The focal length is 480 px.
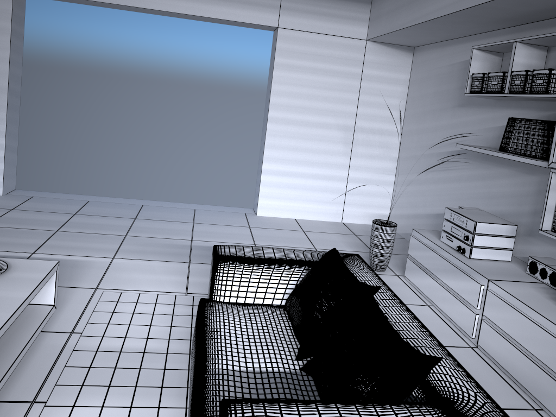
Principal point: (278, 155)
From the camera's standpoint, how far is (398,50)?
226 inches

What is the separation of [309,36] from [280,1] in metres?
0.52

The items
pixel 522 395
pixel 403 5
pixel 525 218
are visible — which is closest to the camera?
pixel 522 395

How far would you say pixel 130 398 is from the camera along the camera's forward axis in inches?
85.0

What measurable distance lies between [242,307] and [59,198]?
12.2ft

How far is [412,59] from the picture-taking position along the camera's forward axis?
5.77 metres

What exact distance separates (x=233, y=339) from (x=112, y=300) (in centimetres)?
126

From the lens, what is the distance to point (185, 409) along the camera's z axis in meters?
2.13

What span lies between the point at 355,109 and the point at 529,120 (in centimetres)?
263

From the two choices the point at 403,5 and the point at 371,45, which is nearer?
the point at 403,5

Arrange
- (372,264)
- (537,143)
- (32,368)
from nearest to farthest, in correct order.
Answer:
(32,368), (537,143), (372,264)

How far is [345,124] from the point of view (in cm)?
576

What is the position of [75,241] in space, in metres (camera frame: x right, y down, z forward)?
(-1.74, 0.74, 4.11)

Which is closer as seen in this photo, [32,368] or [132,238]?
[32,368]

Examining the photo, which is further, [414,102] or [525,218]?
[414,102]

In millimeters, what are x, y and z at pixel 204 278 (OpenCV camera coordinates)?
(-557, 937, 3648)

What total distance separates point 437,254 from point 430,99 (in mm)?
2148

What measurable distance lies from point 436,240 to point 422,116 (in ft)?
6.45

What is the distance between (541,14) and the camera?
3.40 metres

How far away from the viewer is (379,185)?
233 inches

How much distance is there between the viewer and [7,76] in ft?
16.9

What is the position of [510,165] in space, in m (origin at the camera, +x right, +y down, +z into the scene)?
(1.83, 0.08, 3.77)

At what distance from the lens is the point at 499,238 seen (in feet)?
11.1
